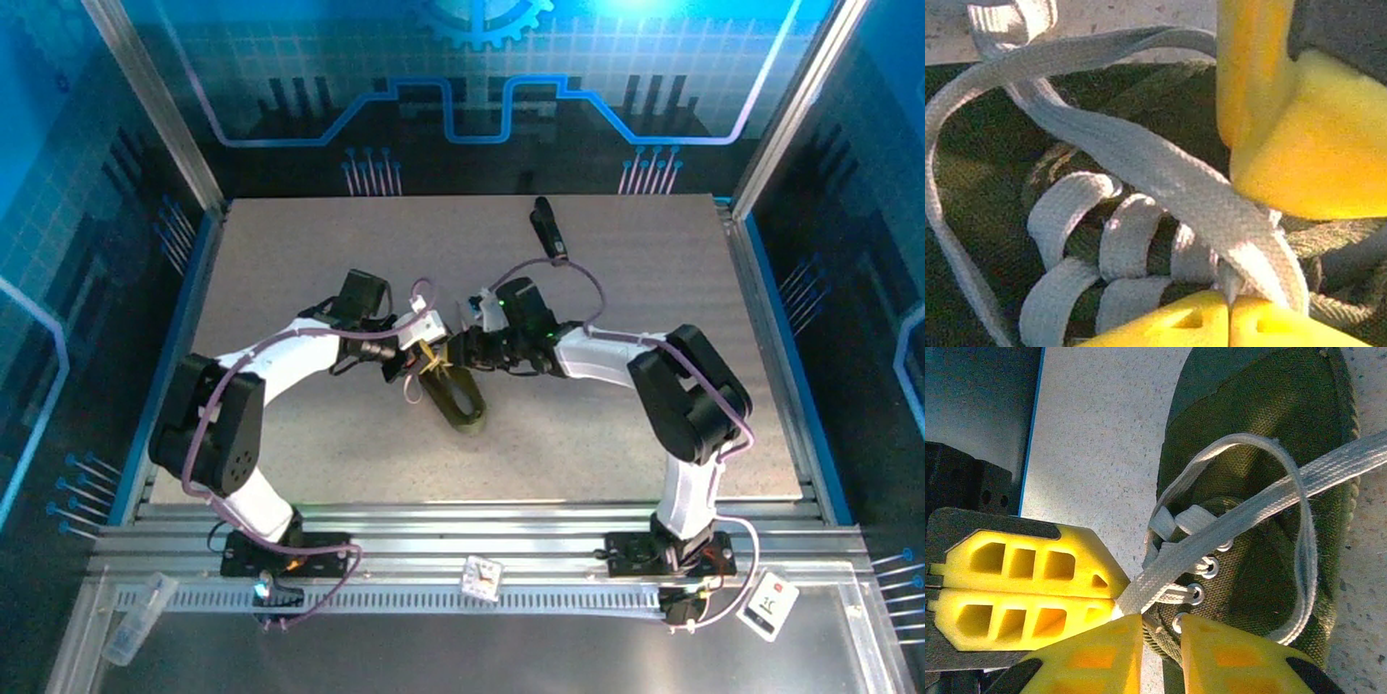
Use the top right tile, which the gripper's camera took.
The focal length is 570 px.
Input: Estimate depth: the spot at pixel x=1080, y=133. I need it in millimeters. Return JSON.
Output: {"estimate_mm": 110}
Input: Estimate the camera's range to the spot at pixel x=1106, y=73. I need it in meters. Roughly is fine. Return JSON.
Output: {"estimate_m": 0.14}
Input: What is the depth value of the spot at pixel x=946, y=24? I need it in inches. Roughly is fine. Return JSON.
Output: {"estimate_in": 7}
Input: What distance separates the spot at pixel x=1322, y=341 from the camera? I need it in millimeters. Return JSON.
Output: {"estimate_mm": 74}
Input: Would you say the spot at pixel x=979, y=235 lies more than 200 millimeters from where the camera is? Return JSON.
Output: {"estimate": false}
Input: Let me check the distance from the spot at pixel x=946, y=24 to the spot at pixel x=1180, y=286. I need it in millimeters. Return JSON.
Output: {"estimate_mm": 129}
